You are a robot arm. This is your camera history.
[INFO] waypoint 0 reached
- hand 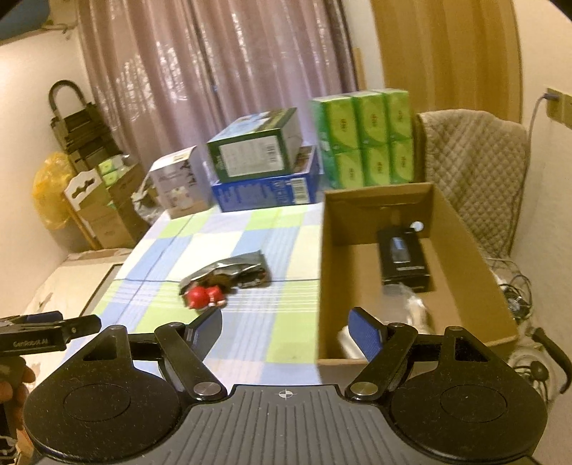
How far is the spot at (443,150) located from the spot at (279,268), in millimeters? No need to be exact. 590 millimetres
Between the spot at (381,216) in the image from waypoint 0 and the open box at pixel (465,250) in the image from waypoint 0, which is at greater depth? the spot at (381,216) in the image from waypoint 0
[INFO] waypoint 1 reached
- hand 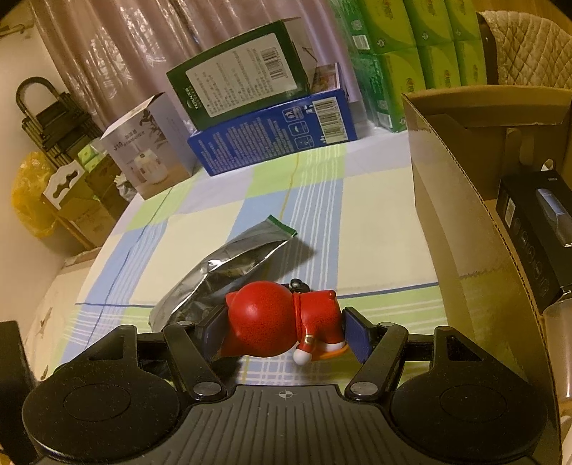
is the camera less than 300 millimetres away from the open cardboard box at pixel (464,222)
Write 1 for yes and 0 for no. 1
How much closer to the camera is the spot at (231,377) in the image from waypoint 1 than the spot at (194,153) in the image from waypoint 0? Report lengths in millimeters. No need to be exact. 533 millimetres
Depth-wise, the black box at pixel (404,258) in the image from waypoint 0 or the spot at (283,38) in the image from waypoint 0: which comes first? the black box at pixel (404,258) in the image from waypoint 0
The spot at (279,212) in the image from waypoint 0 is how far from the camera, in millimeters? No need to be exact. 709 millimetres
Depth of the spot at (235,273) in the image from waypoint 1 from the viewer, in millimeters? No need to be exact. 244 millimetres
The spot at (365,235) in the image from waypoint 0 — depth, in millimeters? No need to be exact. 522 millimetres
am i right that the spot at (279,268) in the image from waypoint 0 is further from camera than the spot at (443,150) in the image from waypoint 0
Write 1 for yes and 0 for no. 0
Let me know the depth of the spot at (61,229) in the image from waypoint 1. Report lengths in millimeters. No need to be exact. 1178 millimetres
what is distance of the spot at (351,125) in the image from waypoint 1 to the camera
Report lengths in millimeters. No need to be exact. 372 millimetres
